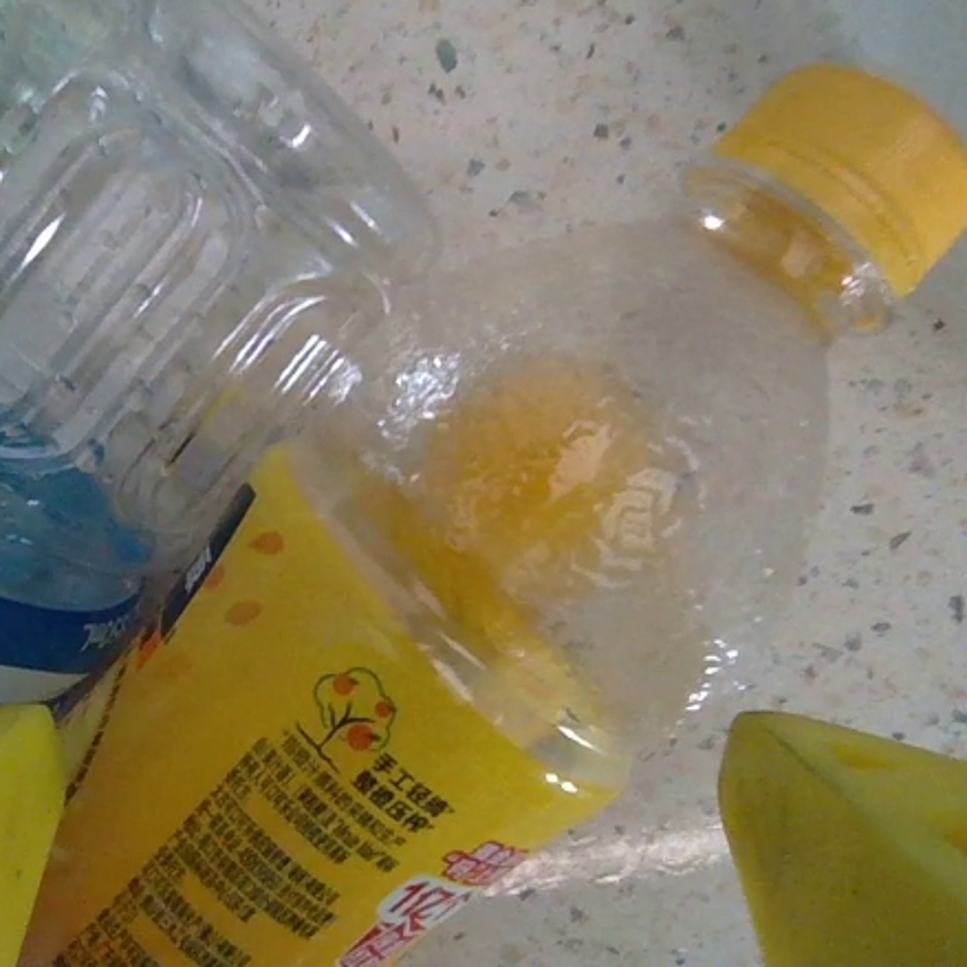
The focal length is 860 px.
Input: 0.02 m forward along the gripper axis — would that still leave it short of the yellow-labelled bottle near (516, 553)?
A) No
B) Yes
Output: A)
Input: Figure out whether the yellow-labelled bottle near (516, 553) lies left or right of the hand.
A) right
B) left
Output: A)
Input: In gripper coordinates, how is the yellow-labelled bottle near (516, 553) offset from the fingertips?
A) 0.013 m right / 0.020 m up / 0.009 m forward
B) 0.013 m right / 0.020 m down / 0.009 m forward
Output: A)
